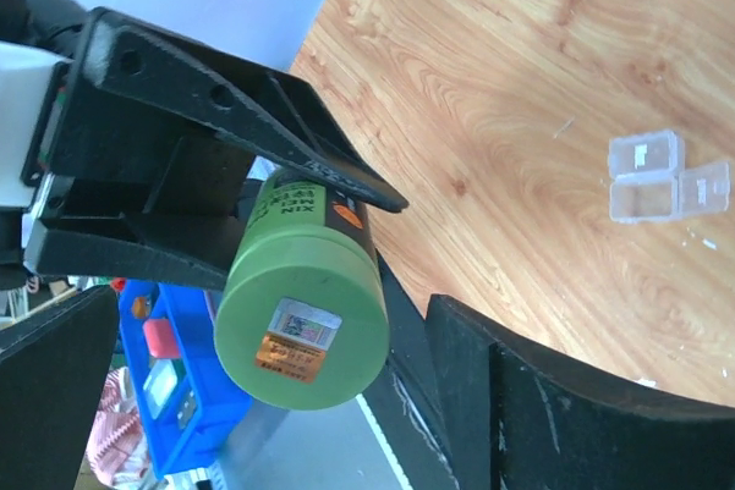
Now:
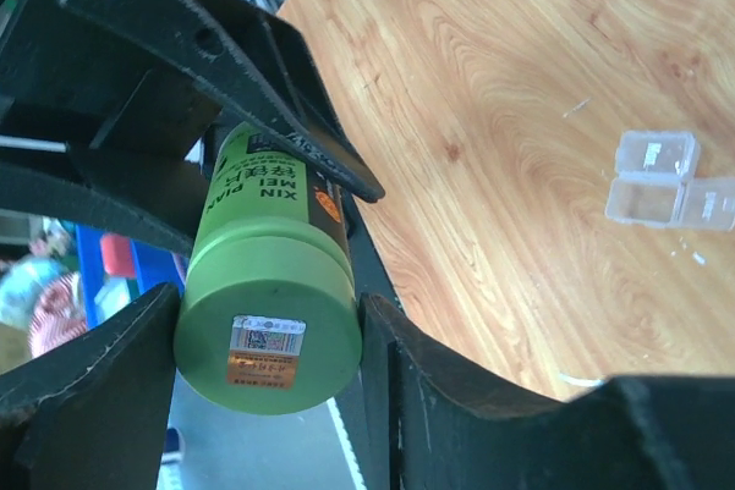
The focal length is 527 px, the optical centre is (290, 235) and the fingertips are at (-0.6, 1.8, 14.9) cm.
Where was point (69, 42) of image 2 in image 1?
[110, 121]
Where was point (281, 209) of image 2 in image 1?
[303, 219]
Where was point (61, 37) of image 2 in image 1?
[103, 118]
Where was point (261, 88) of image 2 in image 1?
[273, 127]
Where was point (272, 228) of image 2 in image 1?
[297, 233]
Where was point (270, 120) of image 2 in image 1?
[287, 153]
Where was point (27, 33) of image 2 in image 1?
[76, 119]
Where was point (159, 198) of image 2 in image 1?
[207, 248]
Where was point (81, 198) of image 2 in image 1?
[137, 255]
